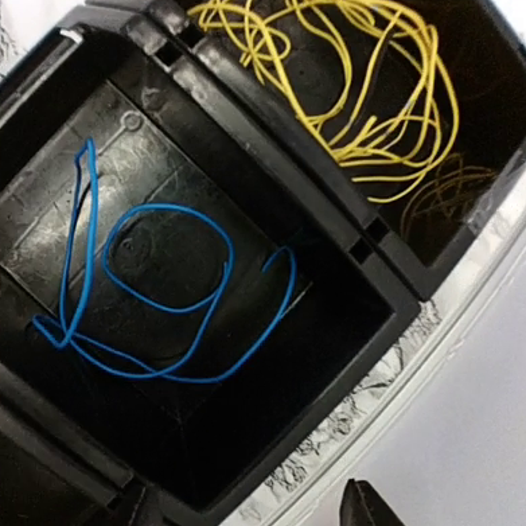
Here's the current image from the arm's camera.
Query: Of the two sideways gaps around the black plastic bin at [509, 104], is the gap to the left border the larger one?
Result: yes
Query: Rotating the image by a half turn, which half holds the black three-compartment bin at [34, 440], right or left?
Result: right
